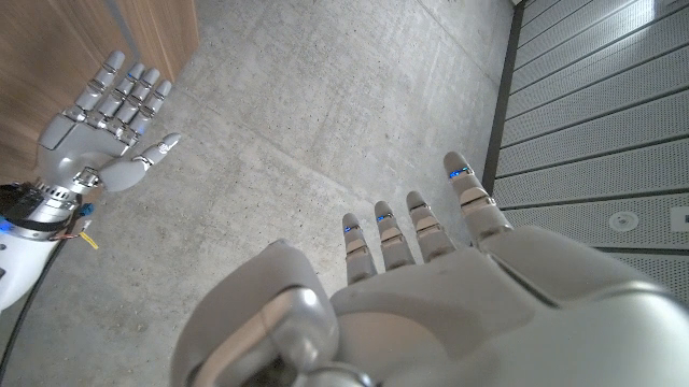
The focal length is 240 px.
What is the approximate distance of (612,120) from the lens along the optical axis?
105.9cm

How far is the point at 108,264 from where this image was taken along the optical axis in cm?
68.4

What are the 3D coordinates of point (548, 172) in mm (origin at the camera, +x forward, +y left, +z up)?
(1204, -1024, 151)

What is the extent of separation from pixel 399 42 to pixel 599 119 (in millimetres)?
1018

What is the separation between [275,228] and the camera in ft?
2.975

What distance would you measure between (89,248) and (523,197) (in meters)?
1.768

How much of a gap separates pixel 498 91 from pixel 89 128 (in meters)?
2.145

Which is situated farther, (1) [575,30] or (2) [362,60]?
(1) [575,30]

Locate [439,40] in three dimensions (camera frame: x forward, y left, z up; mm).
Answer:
(1498, -591, 953)

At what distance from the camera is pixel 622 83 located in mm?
1086

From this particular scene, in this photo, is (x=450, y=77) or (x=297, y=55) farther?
(x=450, y=77)

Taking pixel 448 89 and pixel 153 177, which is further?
pixel 448 89

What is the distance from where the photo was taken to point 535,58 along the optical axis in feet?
5.147

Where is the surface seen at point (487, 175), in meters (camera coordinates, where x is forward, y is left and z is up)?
(1.516, -0.899, 0.172)

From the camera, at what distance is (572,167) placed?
1.119 metres

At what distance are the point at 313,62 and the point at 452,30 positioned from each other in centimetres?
109.1

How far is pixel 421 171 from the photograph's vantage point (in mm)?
1294

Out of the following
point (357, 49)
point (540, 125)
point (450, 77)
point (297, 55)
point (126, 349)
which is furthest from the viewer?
point (450, 77)

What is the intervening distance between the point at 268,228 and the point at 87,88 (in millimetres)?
588

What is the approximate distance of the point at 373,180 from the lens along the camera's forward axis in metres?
1.141

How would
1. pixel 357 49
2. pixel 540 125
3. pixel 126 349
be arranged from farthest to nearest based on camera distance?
pixel 540 125
pixel 357 49
pixel 126 349

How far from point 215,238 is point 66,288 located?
14.47 inches

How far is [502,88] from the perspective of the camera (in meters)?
1.716
